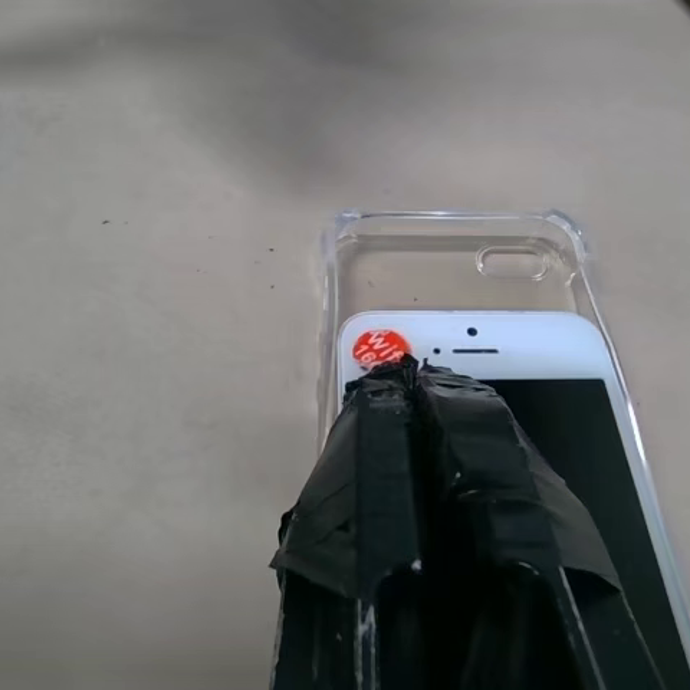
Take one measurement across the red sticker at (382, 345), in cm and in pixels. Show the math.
True span ~ 1.1 cm
Opposite edges: (353, 354), (405, 340)
Apparent span = sqrt((405 - 353)**2 + (354 - 340)**2) = 54 px
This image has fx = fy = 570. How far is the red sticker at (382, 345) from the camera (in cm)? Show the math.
Distance from the camera = focal length * true span / apparent span = 570 * 1.1 / 54 = 11.6 cm
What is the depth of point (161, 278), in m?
0.12
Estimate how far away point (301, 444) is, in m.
0.11
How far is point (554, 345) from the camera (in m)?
0.12
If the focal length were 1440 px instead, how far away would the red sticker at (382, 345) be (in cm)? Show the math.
Distance from the camera = focal length * true span / apparent span = 1440 * 1.1 / 54 = 29.3 cm
